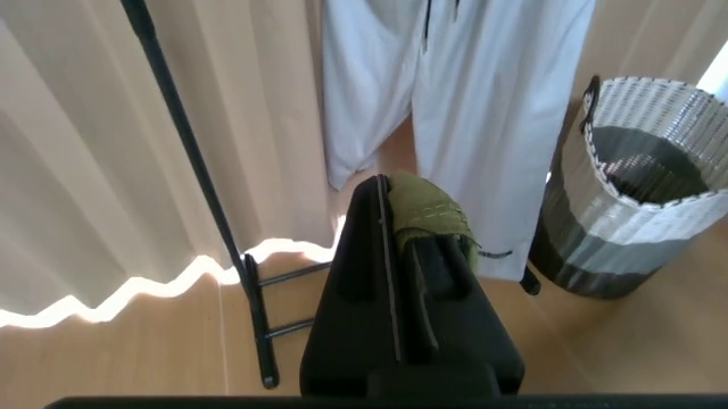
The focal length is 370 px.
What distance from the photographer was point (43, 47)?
60.8 centimetres

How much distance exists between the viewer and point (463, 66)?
0.574 meters

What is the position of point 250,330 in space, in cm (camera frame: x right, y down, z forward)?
(-29.0, 34.2, 101.1)

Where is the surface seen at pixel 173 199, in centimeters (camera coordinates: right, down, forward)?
(-47.0, -1.1, 95.3)

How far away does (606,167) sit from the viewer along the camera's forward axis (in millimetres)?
1090

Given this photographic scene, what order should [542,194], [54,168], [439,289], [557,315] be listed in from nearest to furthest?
[439,289]
[542,194]
[54,168]
[557,315]

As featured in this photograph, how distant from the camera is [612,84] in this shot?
94.6 centimetres

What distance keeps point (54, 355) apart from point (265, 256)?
0.602 metres

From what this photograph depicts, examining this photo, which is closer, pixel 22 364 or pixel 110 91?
pixel 110 91

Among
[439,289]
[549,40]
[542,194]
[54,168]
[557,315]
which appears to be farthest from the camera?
[557,315]

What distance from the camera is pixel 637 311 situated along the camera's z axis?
0.977 metres

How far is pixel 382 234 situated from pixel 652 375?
1.096 metres

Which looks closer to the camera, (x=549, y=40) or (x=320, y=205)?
(x=549, y=40)

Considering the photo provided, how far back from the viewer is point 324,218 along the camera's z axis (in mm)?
1039

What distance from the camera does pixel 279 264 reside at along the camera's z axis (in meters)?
1.150

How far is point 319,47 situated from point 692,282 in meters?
1.179

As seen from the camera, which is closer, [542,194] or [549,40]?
[549,40]

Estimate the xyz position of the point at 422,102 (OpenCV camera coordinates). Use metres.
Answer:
(0.114, -0.179, 0.663)

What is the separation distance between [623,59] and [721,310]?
0.726 m

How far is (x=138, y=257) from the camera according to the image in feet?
3.307

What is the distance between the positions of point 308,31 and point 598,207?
650 millimetres

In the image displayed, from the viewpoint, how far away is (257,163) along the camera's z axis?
3.129 ft

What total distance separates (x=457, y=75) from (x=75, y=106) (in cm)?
67.7
